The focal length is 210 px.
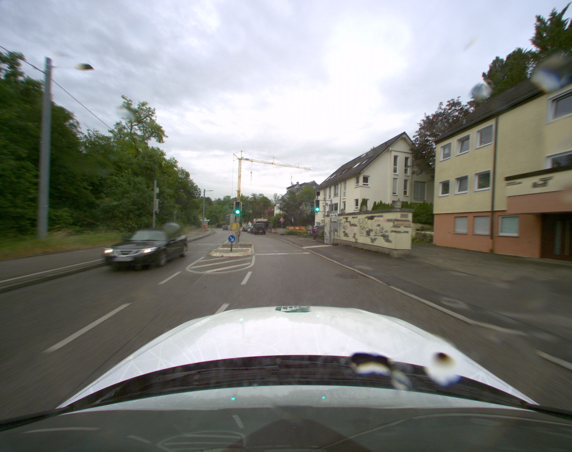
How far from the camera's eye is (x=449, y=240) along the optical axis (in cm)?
1521

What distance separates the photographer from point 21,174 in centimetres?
1123

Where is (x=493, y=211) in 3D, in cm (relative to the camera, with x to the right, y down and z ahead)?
(1162, -74, 1219)

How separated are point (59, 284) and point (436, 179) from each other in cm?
2101

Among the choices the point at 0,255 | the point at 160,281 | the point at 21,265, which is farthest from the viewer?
the point at 0,255

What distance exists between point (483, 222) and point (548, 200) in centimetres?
445

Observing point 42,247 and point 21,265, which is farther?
point 42,247

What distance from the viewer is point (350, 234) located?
562 inches

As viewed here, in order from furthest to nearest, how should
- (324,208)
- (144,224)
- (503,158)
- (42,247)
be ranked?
(324,208), (144,224), (503,158), (42,247)

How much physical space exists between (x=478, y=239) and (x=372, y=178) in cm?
1438

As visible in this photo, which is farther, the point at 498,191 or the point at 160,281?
the point at 498,191

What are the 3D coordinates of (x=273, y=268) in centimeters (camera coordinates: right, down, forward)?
(-62, 158, 782)

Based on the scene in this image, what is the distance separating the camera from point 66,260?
27.0ft

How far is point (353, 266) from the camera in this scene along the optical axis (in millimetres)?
7853

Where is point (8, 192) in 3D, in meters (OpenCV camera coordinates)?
(-12.78, -1.45, 9.71)

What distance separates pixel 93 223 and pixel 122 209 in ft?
9.77

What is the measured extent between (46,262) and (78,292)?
15.4ft

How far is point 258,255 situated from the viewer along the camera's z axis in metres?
11.5

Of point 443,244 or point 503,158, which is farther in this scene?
point 443,244

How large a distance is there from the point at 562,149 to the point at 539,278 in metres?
7.71

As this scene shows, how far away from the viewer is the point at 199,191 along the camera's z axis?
2648 inches

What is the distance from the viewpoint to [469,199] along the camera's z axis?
1369cm

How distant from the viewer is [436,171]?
648 inches
